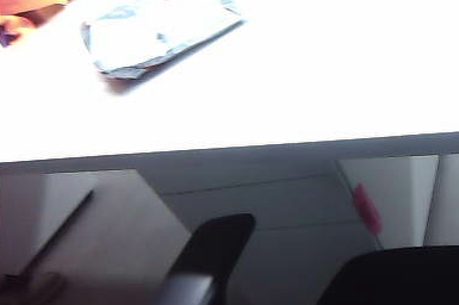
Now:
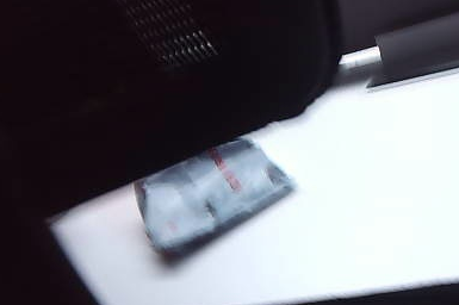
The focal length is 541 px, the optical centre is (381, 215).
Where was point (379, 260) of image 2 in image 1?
[341, 62]
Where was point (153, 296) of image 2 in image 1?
[108, 119]
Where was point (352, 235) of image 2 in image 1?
[312, 48]
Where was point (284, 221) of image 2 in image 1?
[241, 46]
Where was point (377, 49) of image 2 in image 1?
out of view
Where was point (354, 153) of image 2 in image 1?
out of view
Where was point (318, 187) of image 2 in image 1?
[275, 17]
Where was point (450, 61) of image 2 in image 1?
out of view
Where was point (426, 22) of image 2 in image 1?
out of view
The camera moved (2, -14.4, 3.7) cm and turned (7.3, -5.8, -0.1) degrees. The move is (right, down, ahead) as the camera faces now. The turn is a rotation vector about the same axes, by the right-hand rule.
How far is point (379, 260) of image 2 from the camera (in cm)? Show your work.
In image 1: (341, 62)
Lens distortion: small
Corrected for the turn = (341, 62) rotated by (-7.3, 5.8, 0.1) degrees = (396, 135)
Shift in y = 135 - 260 = -125 px
Pixels from centre = 135 - 215 = -80 px
Depth = (focal length * move down - pixels from centre * move ahead) / shift = (541 * (-14.4) - (-80) * 3.7) / (-125) = (-7790.4 - (-296)) / (-125) = -7494.4 / (-125) = 60.0 cm
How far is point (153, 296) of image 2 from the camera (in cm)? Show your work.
In image 1: (108, 119)
Lens distortion: small
Corrected for the turn = (108, 119) rotated by (-7.3, 5.8, 0.1) degrees = (177, 191)
Shift in y = 191 - 296 = -105 px
Pixels from centre = 191 - 215 = -24 px
Depth = (focal length * move down - pixels from centre * move ahead) / shift = (541 * (-14.4) - (-24) * 3.7) / (-105) = (-7790.4 - (-88.8)) / (-105) = -7701.6 / (-105) = 73.3 cm
